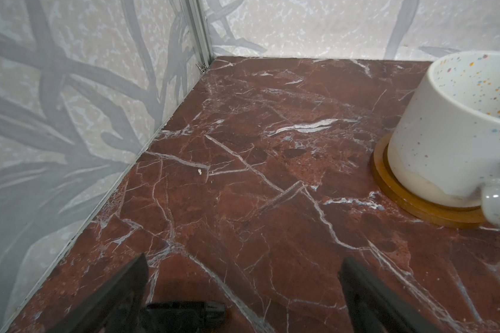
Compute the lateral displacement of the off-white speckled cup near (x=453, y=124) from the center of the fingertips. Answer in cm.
Right: 14.0 centimetres.
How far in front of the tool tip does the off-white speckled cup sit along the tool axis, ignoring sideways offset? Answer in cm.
Approximately 6.3 centimetres.
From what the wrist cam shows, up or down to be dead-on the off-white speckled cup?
Up.
